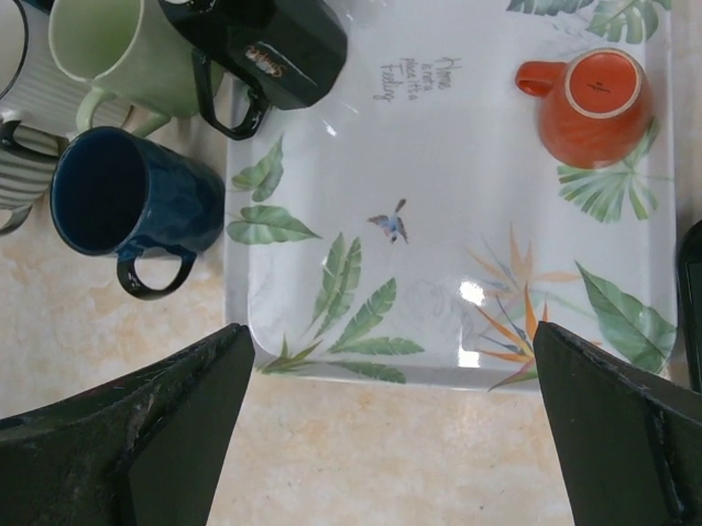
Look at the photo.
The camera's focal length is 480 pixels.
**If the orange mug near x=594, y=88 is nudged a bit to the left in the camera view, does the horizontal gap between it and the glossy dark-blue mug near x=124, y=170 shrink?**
Yes

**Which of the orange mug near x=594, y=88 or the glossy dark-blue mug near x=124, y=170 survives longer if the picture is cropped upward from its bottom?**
The orange mug

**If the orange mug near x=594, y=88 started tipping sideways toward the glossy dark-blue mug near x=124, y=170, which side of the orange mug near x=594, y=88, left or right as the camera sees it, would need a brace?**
Left

